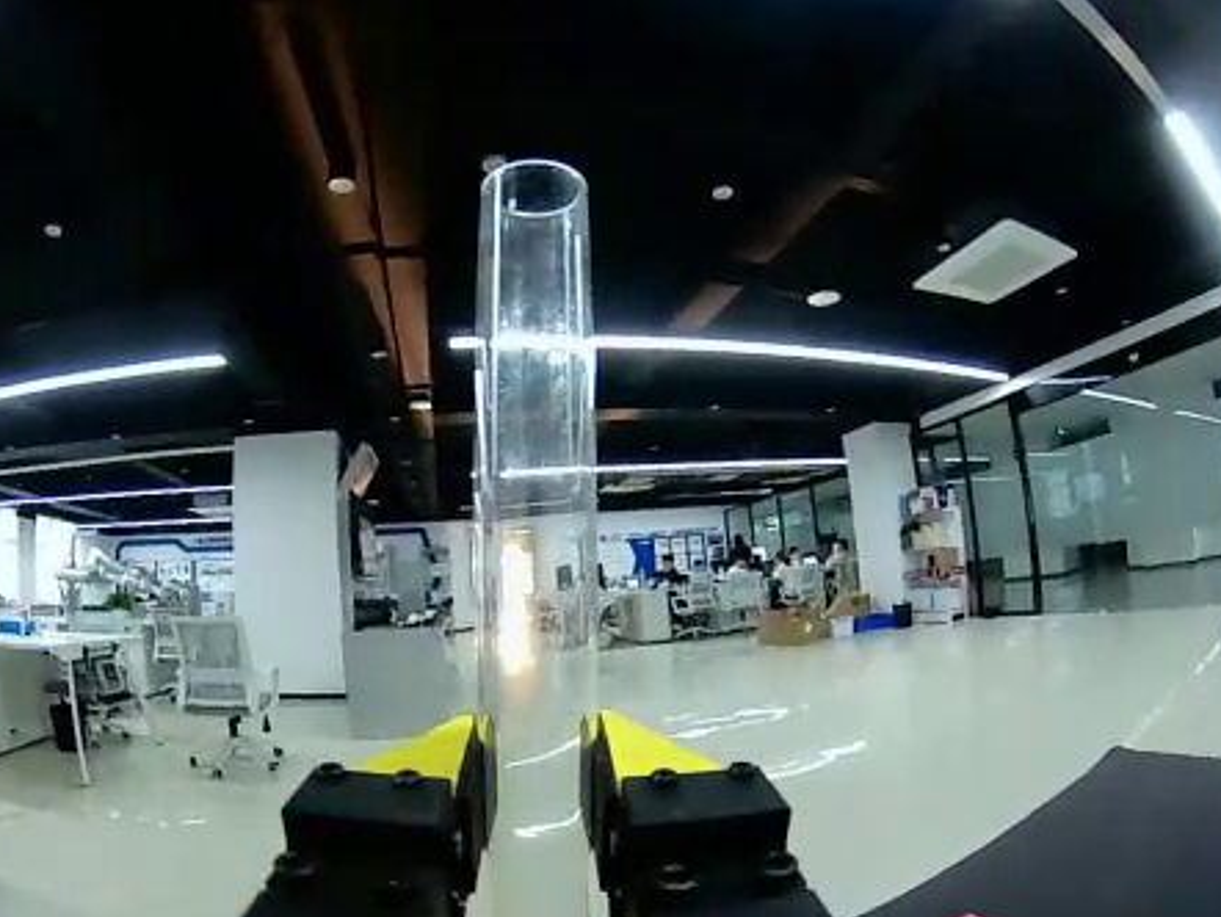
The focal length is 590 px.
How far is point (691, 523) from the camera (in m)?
6.234
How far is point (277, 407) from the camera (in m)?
4.575
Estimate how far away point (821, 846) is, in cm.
167.7
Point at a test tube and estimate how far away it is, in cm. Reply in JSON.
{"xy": [537, 321], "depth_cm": 9.8}
